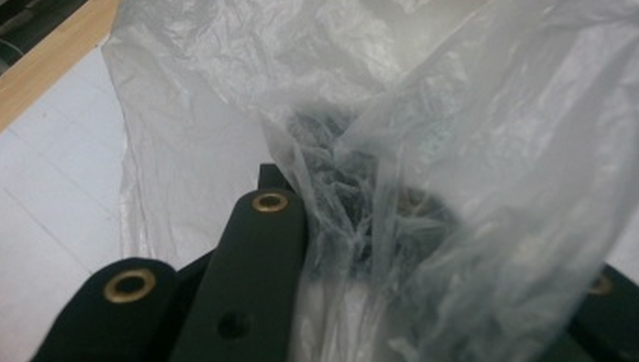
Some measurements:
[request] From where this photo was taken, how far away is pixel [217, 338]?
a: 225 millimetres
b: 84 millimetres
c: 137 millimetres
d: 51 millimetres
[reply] d: 51 millimetres
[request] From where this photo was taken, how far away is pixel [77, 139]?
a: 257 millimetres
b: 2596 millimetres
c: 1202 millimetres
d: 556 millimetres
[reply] a: 257 millimetres
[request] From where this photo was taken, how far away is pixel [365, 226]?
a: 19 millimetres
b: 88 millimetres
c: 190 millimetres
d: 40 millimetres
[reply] b: 88 millimetres
